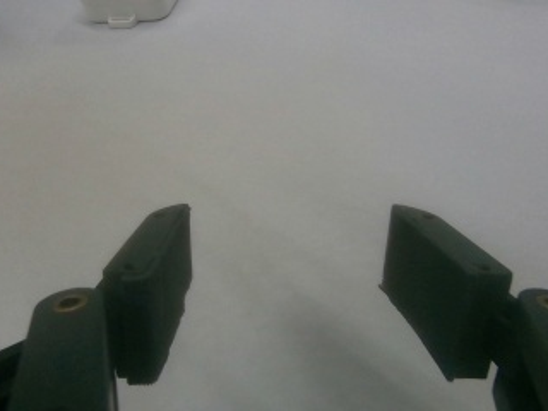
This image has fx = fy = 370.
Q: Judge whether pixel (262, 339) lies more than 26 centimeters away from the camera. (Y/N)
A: N
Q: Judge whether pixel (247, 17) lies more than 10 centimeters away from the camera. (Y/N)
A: Y
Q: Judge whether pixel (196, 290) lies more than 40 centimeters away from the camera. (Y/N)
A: N
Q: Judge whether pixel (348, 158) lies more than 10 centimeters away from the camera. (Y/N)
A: Y
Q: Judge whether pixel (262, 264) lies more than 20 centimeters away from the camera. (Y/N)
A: N
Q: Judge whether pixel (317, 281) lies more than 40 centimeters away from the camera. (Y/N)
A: N
